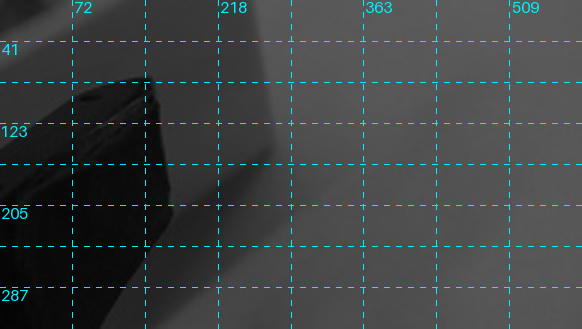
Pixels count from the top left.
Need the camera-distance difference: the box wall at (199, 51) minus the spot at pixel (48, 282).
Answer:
around 0.061 m
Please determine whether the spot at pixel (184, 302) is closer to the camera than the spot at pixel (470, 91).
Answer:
yep
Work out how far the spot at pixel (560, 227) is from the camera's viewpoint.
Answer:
around 0.166 m
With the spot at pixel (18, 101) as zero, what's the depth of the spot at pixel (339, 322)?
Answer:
around 0.062 m
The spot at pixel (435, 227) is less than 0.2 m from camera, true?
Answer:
yep
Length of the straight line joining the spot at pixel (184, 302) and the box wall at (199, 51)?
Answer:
around 0.072 m
